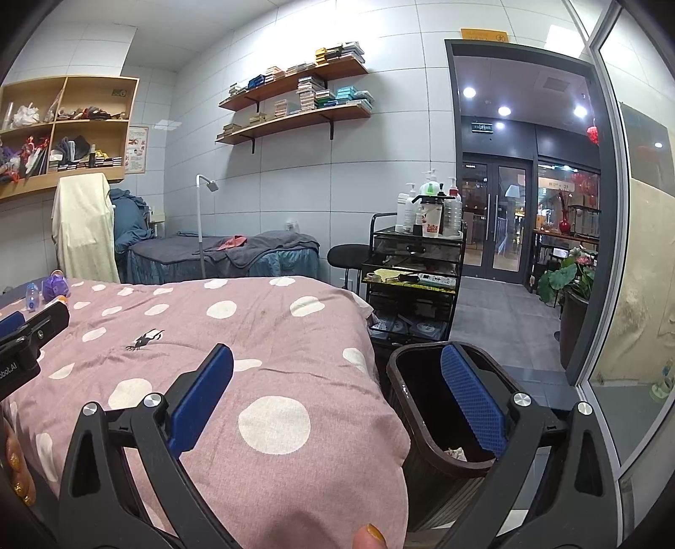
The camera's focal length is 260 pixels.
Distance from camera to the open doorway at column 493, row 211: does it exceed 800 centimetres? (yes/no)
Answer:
no
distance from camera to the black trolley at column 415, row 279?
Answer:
around 79.3 centimetres
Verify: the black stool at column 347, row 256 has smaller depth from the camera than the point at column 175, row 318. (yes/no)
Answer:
no
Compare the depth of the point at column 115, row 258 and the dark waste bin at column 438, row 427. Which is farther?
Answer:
the point at column 115, row 258
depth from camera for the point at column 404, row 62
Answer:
around 111.9 centimetres
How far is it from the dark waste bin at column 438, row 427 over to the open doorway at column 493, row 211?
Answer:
around 416.2 centimetres
